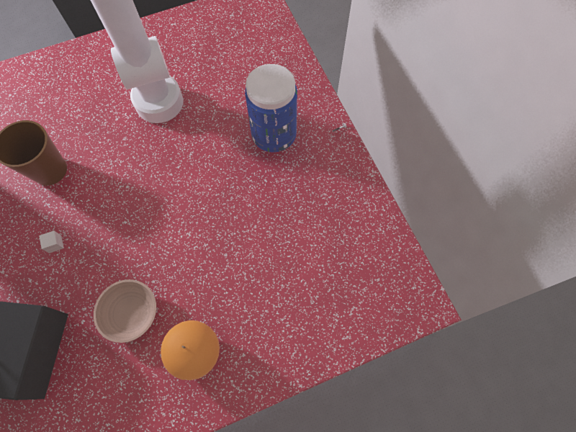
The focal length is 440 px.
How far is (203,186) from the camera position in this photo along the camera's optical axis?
69.4 cm

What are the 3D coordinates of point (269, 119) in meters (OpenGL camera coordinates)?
(-0.026, 0.136, -0.624)

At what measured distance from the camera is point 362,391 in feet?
4.285

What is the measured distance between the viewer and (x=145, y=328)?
59.7cm

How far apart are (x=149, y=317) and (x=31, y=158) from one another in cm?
32.3

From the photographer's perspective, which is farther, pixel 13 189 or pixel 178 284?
pixel 13 189

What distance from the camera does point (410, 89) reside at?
911mm

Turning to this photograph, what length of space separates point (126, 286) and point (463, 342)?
1.098 metres

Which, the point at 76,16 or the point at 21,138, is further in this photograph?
the point at 76,16

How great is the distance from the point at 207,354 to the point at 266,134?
1.058 ft

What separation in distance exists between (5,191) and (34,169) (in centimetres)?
10.2

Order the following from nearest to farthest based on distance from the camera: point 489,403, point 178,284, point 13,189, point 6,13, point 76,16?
1. point 178,284
2. point 13,189
3. point 489,403
4. point 76,16
5. point 6,13

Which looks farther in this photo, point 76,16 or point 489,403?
point 76,16

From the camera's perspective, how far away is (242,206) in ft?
2.235

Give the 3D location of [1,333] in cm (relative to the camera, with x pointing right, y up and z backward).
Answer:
(-35.4, -14.5, -54.6)

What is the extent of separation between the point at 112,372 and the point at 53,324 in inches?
3.97

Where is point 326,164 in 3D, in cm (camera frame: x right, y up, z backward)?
(6.2, 8.2, -70.7)

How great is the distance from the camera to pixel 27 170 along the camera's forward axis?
63.1 centimetres

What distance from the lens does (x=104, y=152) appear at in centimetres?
71.8

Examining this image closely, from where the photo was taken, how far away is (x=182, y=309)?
0.624 meters

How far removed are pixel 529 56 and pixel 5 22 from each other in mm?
2035

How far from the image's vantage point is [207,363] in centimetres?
54.7

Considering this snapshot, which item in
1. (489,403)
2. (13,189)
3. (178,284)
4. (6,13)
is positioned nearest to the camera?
(178,284)
